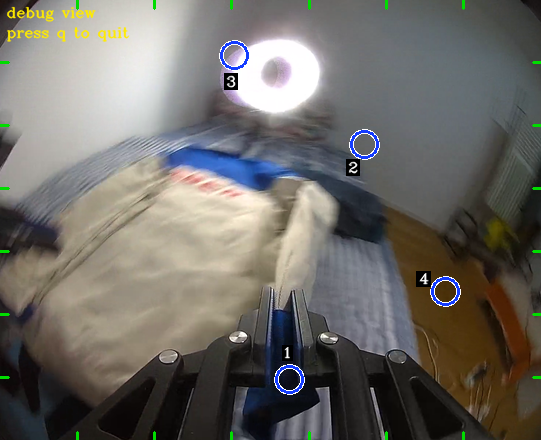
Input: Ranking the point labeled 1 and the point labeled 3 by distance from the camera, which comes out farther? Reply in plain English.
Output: The point labeled 3 is the farther one.
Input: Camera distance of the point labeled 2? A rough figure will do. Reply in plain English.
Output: Roughly 1.7m.
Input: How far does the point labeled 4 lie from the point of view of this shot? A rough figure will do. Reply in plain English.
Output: Approximately 1.0m.
